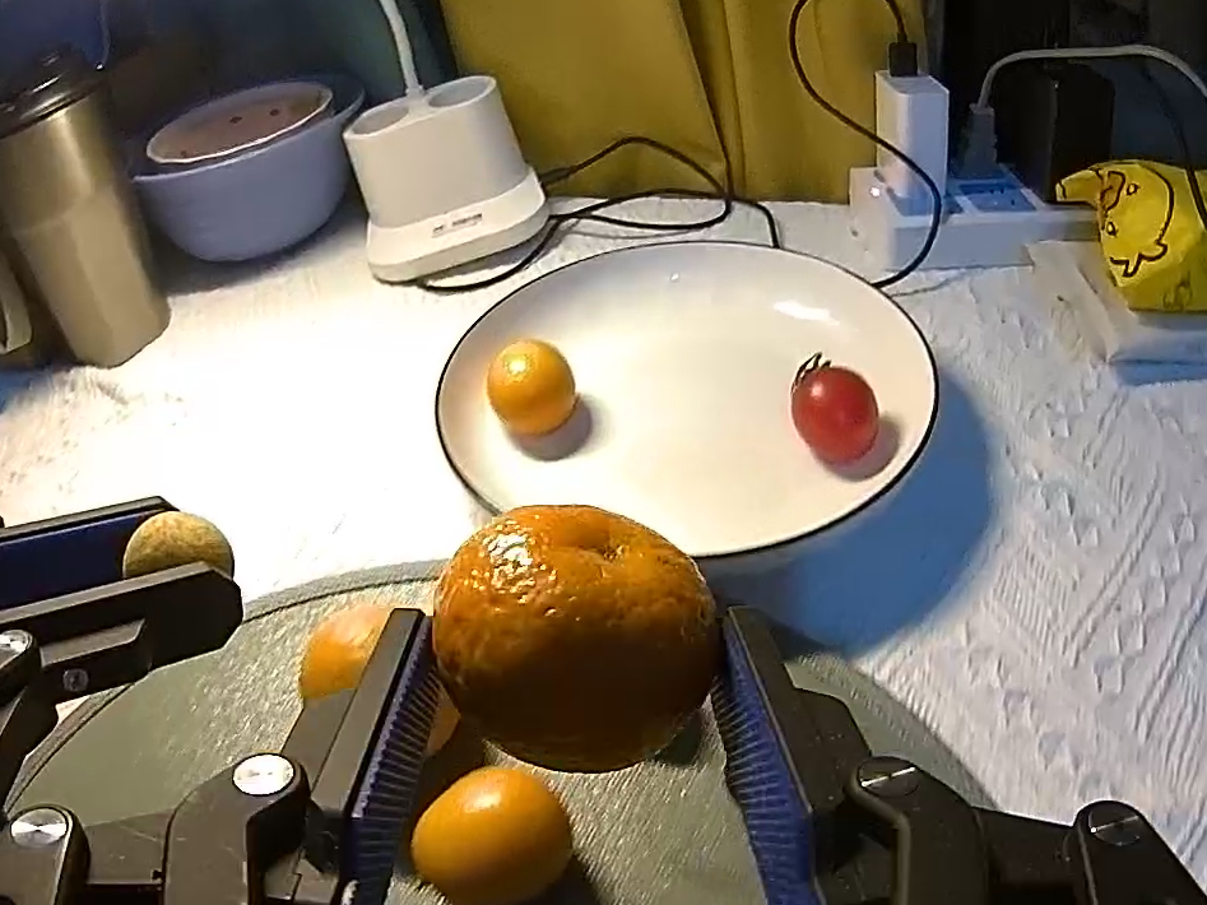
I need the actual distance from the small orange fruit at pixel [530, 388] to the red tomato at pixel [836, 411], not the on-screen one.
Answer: 10.6 centimetres
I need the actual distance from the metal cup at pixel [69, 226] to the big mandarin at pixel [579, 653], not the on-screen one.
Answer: 36.3 centimetres
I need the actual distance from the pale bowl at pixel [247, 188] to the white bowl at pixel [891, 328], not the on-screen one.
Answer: 33.4 centimetres
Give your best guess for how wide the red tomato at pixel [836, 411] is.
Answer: 3.0 centimetres
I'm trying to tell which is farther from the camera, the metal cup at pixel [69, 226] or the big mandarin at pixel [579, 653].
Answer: The metal cup
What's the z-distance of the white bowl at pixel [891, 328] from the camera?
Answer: 28.0 centimetres
